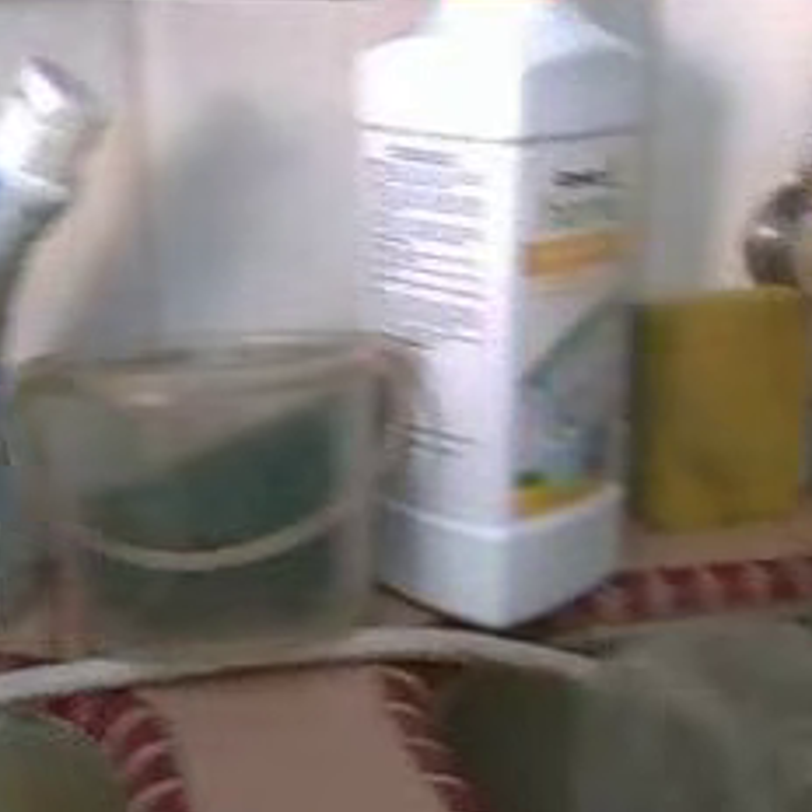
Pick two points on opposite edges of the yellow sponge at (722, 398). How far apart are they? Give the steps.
Real size: about 8.9 cm
Endpoints: (722, 295), (722, 523)
Apparent size = 523 - 295 = 228 px
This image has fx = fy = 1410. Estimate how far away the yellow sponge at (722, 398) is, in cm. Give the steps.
Distance = focal length * real size / apparent size = 1410 * 8.9 / 228 = 55.0 cm
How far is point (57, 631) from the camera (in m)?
0.46
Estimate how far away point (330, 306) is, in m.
0.53
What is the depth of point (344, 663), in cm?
44.7
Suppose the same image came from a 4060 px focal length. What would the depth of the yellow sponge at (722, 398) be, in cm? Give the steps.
Distance = focal length * real size / apparent size = 4060 * 8.9 / 228 = 158.5 cm
